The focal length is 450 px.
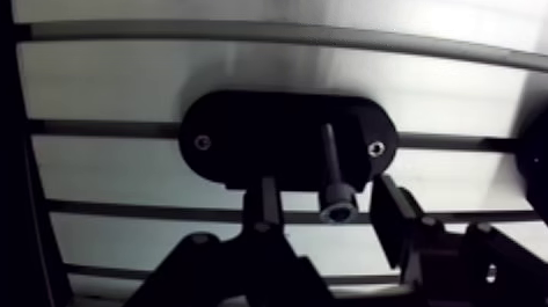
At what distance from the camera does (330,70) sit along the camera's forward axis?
201 millimetres

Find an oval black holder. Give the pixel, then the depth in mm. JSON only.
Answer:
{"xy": [235, 137], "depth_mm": 201}

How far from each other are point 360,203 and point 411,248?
0.366 feet

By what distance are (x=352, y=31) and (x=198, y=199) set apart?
0.379 feet

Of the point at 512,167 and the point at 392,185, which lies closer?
the point at 392,185

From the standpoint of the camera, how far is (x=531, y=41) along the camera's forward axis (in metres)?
0.197

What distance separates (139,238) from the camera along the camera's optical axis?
0.795ft

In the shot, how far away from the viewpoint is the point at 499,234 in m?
0.131

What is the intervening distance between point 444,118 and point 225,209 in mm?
124

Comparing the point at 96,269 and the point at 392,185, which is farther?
the point at 96,269

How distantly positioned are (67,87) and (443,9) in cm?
18.0

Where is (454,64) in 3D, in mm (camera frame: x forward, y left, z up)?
(202, -89, 43)

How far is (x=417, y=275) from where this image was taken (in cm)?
11.1

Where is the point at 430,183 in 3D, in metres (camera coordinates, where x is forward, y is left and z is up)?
(0.236, -0.087, -0.017)

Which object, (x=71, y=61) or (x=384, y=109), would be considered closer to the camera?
(x=71, y=61)

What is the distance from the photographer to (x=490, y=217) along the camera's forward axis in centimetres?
25.7

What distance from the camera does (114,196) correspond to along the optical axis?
0.744 feet

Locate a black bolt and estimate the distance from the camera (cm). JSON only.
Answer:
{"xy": [336, 177], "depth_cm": 17.8}

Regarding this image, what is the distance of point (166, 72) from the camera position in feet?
0.641
